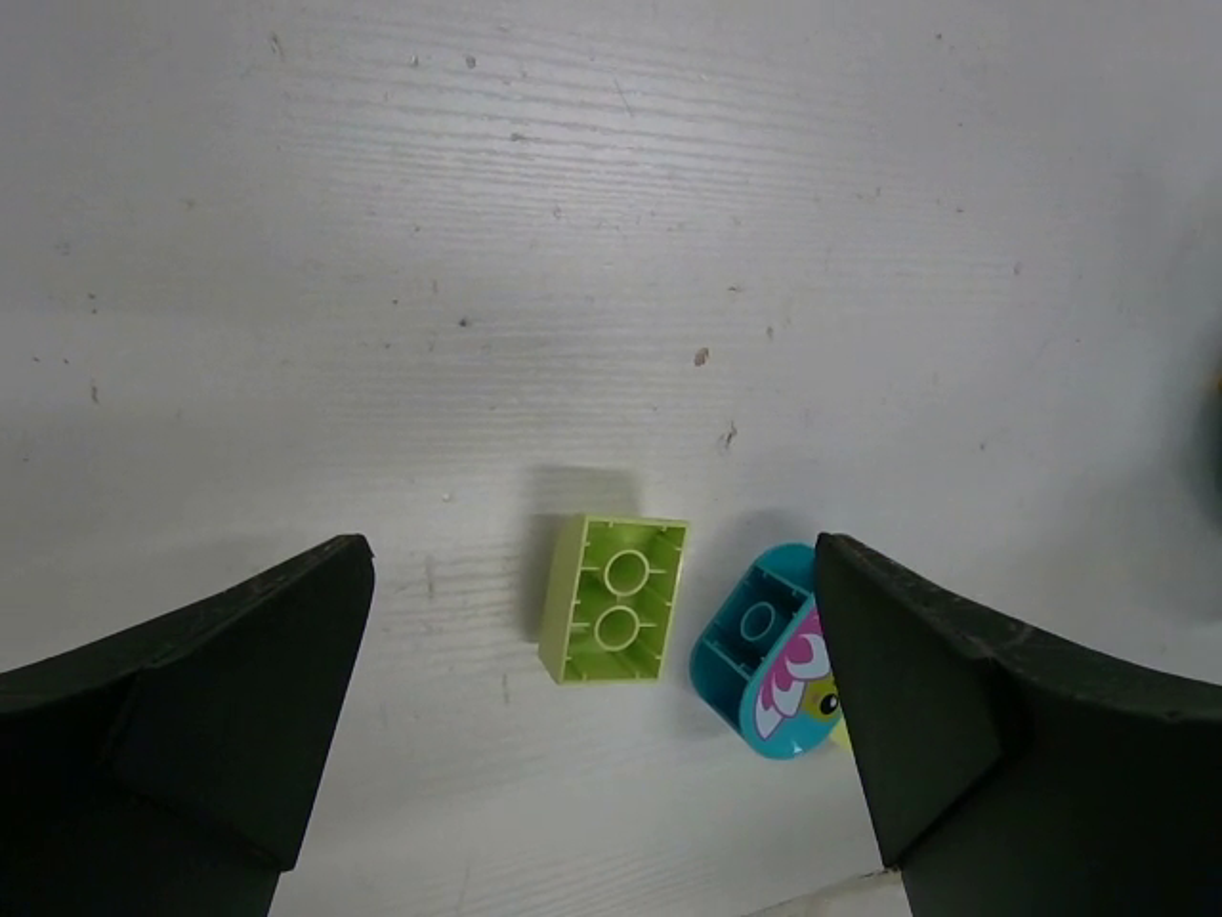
- The lime green brick at (611, 598) width (mm)? Format: JSON
- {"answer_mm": 36}
- For this image, determine the depth of the lime green brick at (611, 598). [mm] Format: JSON
- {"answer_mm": 204}
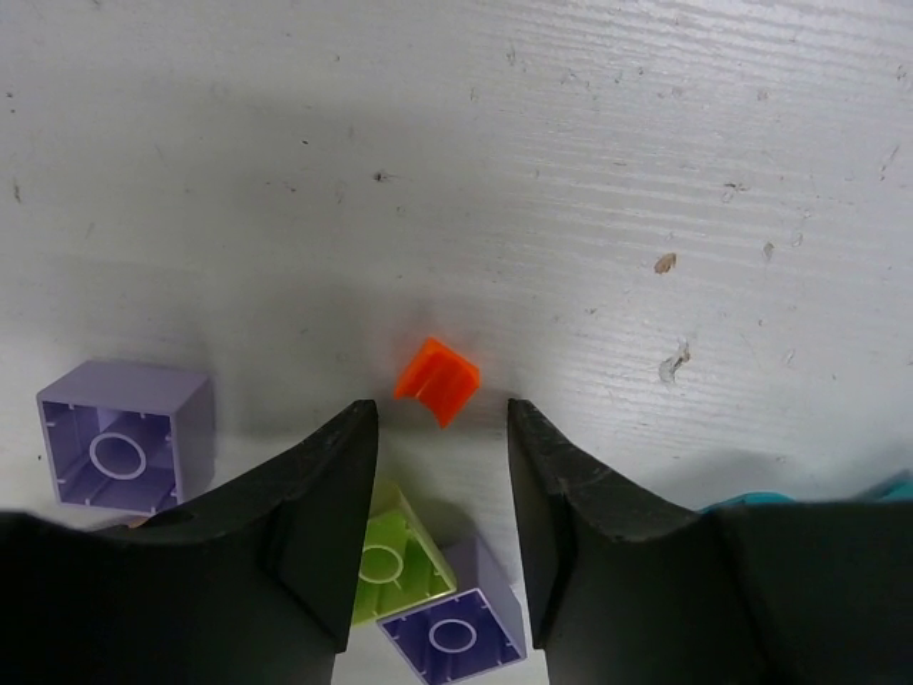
- The small orange lego at (435, 378) width (mm)? Format: JSON
- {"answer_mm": 18}
- For this image, determine the depth of the lime brick at (383, 560). [mm] Format: JSON
- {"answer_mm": 146}
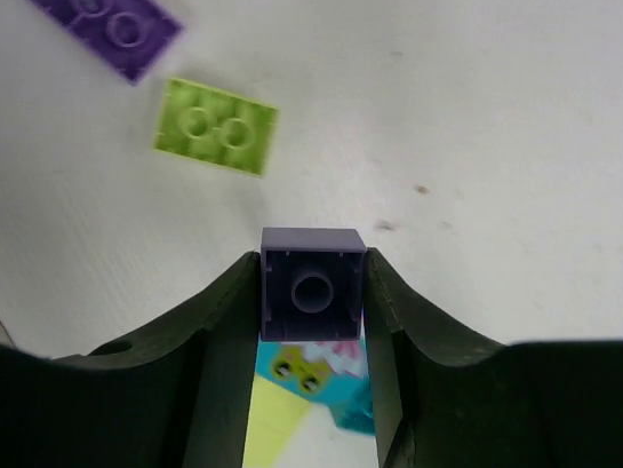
- The lime brick at (215, 127) width (mm)? Format: JSON
- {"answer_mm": 30}
- For this image, determine the depth of the lime brick at (215, 127). [mm] Format: JSON
- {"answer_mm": 187}
